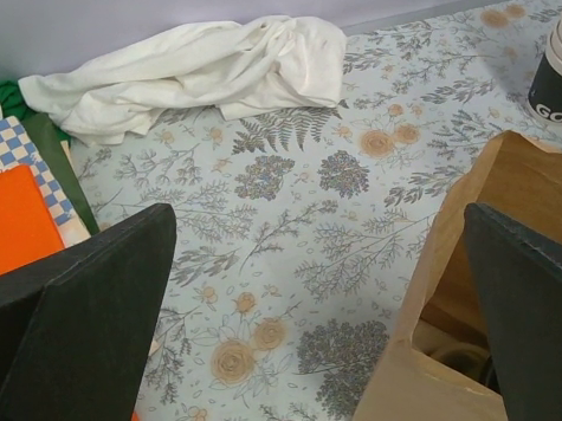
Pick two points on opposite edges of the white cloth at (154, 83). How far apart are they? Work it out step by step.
Real size ≈ 38.6 cm
Endpoints: (28, 105), (344, 51)
Size in pixels = √((344 - 28)² + (105 - 51)²) = 321 px
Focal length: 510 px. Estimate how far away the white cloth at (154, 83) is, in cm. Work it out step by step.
Distance from the camera = focal length · real size / size in pixels = 510 · 38.6 / 321 = 61.3 cm
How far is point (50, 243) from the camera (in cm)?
46.9
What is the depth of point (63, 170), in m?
0.54
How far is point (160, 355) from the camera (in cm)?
47.2
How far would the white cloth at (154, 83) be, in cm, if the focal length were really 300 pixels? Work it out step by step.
Distance from the camera = focal length · real size / size in pixels = 300 · 38.6 / 321 = 36.1 cm
